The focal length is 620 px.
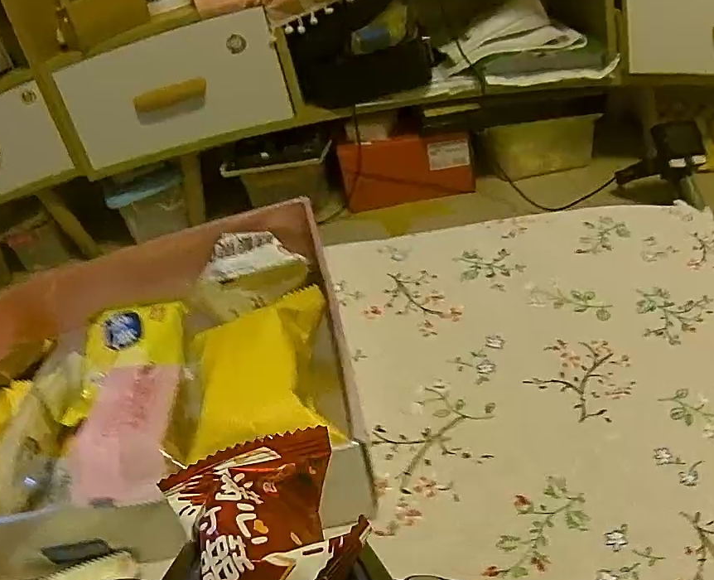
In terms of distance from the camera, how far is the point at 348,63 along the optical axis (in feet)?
3.02

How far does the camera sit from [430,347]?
310mm

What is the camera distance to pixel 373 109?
980 mm

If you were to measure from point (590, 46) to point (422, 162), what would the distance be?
1.181ft

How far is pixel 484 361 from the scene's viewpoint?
0.972ft

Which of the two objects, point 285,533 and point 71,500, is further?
point 71,500

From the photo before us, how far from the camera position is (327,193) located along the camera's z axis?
44.27 inches

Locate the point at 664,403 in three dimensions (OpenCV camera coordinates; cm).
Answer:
(14.3, 4.5, 25.6)

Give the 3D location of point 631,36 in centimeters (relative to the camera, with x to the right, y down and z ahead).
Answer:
(45.1, -42.9, 87.8)

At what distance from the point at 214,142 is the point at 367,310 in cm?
74.2

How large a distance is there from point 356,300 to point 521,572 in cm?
18.7

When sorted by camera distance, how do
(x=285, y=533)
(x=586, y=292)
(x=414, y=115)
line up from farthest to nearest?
1. (x=414, y=115)
2. (x=586, y=292)
3. (x=285, y=533)

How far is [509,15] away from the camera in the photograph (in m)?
0.94

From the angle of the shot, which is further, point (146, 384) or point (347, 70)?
point (347, 70)

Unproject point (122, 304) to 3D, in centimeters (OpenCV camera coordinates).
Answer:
(-15.0, 0.6, 37.9)

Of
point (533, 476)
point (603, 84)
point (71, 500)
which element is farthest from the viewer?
point (603, 84)

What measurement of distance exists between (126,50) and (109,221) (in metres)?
0.39

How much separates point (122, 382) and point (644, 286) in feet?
0.92

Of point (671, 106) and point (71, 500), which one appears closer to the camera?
point (71, 500)

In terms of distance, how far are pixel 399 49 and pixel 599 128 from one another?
49.2 cm

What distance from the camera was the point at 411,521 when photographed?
22.9cm

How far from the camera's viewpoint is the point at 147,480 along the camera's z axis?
20.3 cm

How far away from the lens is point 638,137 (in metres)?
1.12
